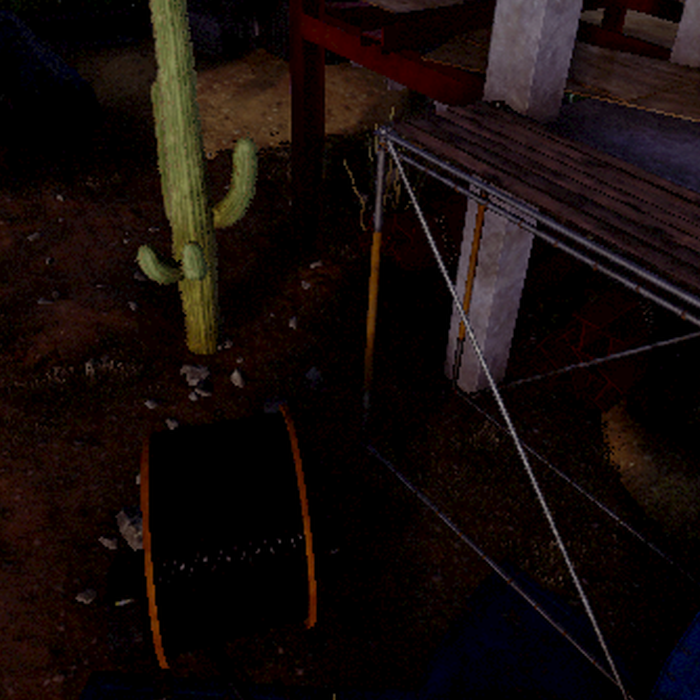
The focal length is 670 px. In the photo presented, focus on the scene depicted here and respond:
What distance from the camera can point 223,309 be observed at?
404 inches

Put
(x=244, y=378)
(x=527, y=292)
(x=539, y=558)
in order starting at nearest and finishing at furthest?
1. (x=539, y=558)
2. (x=244, y=378)
3. (x=527, y=292)

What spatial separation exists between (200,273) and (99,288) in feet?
9.62

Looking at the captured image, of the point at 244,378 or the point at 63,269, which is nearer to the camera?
the point at 244,378

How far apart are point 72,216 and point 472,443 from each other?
798 cm

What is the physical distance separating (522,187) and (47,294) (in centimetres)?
782

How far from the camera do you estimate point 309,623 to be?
18.7 ft

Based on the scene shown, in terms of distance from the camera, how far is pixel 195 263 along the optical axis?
315 inches

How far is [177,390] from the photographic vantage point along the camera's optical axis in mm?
9069

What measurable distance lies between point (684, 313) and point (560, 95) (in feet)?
11.8

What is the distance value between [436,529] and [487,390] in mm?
1888

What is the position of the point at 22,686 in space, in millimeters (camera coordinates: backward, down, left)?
(-6434, 2671, 2566)

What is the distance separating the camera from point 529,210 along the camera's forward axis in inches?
185

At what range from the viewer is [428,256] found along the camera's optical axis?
34.6ft

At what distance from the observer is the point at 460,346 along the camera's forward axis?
8.47m

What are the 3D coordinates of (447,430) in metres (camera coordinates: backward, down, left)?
(-8.54, 0.97, -1.28)

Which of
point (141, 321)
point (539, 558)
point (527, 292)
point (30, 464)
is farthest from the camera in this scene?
point (527, 292)

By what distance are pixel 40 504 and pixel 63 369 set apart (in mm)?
1783

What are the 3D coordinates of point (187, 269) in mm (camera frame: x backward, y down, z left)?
(-8083, -982, 1781)

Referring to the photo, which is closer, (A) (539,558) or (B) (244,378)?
(A) (539,558)

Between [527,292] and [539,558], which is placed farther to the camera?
[527,292]

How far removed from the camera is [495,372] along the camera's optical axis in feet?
29.4

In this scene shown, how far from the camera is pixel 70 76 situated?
1452 centimetres
